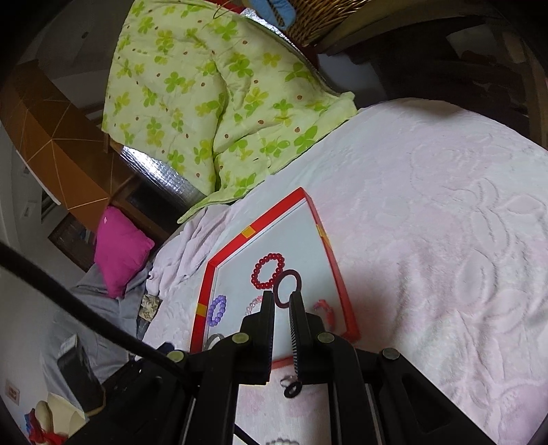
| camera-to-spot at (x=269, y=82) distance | 69.5 centimetres |
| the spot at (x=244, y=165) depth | 76.4 centimetres |
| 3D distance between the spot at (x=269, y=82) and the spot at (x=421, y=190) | 72.6 centimetres |
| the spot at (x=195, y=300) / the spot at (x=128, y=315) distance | 50.1 centimetres |
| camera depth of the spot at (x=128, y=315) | 64.9 centimetres |
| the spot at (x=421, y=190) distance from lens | 21.7 centimetres |
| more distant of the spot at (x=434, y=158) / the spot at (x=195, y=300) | The spot at (x=195, y=300) |
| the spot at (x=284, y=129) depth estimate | 69.0 centimetres |
